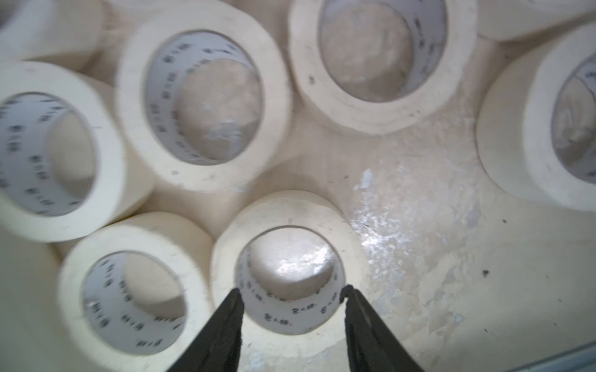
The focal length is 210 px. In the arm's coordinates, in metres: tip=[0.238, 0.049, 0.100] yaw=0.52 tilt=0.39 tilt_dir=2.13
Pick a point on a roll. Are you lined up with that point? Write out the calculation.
Roll: pixel (116, 189)
Going straight down, the gripper lands at: (297, 237)
Gap right in the image ~ -0.129 m
Gap up in the image ~ 0.042 m
Image right, in the arm's axes = (cos(yaw), sin(yaw)) = (cos(0.52), sin(0.52)) = (0.868, 0.497)
Image up, in the arm's axes = (-sin(yaw), cos(yaw)) = (-0.497, 0.868)
Move = gap right * image right + gap up * image up = -0.129 * (0.868, 0.497) + 0.042 * (-0.497, 0.868) = (-0.133, -0.028) m
Target = tip + move = (0.238, 0.049) + (-0.133, -0.028) = (0.105, 0.021) m
Distance to move = sqrt((-0.133)**2 + (-0.028)**2) = 0.136 m
Lined up (within 0.02 m)? 0.136 >= 0.02, so no
